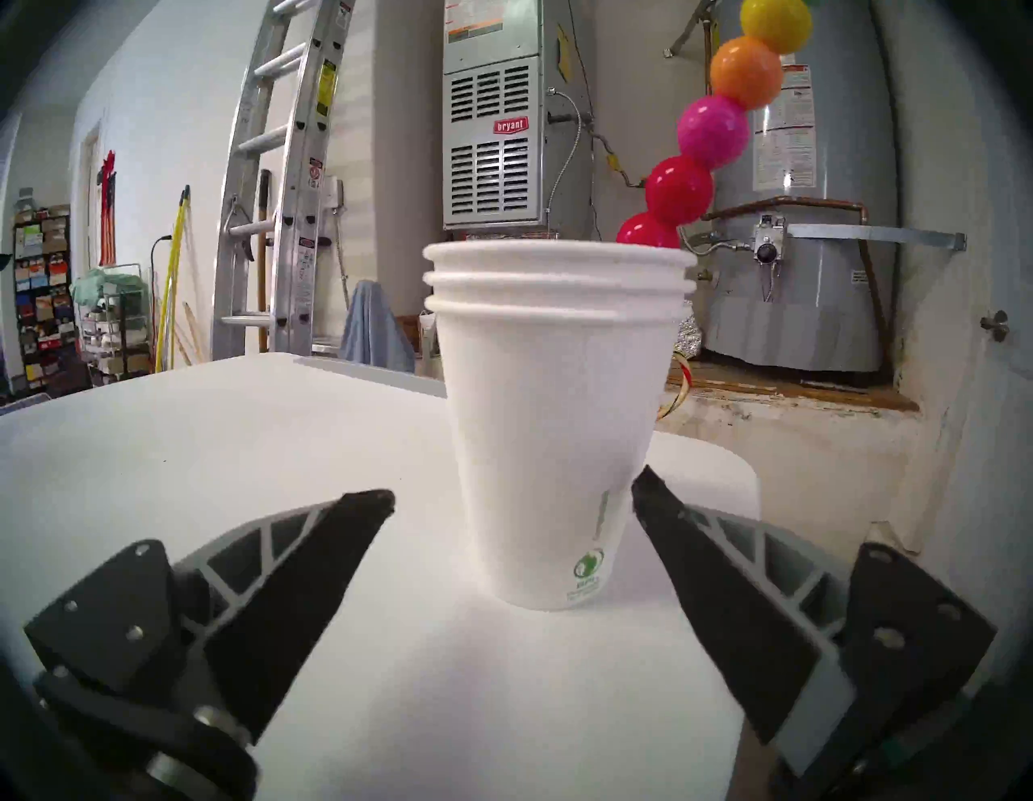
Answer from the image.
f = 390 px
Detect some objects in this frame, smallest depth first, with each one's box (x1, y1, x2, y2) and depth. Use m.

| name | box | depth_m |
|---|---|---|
| white paper cup | [427, 285, 684, 610] | 0.110 |
| gray water heater | [702, 0, 897, 372] | 1.036 |
| aluminum ladder | [210, 0, 352, 360] | 1.105 |
| blue cloth | [338, 280, 415, 373] | 1.159 |
| yellow pole | [155, 186, 189, 372] | 1.972 |

